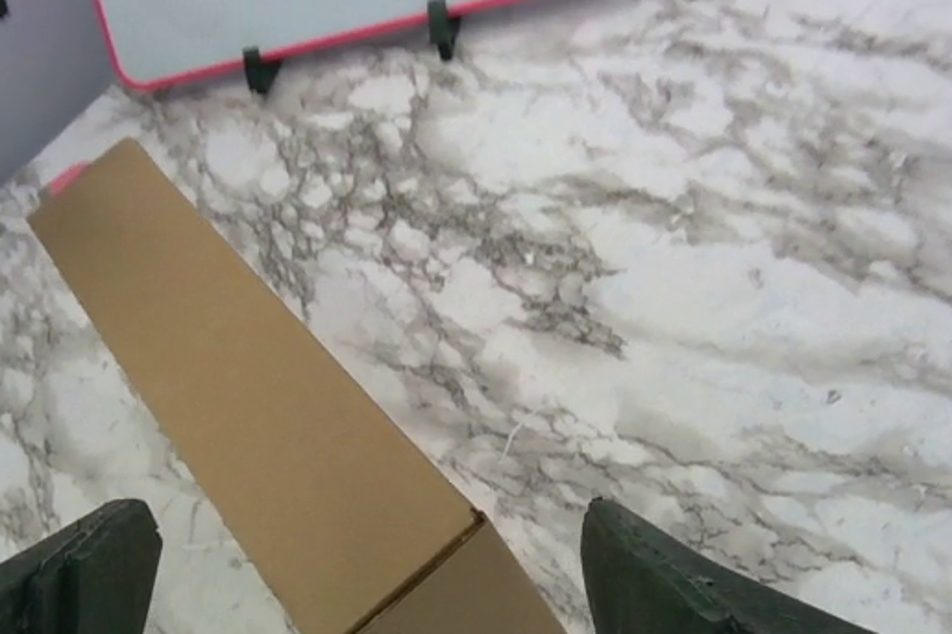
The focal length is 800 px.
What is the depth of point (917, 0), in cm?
47.7
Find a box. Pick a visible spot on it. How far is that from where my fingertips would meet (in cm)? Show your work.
Where the fingertips would meet: pixel (366, 516), depth ≈ 14.9 cm
Box: pixel (387, 566), depth ≈ 22.8 cm
Ahead = object depth - fingertip depth = 22.8 - 14.9 = 7.9 cm
Right of the fingertips ≈ 0.3 cm
Down from the fingertips ≈ 2.5 cm
Straight-line distance = sqrt(ahead^2 + right^2 + down^2) = sqrt(7.9^2 + 0.3^2 + 2.5^2) = 8.3 cm
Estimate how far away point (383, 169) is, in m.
0.561
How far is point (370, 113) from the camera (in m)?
0.592
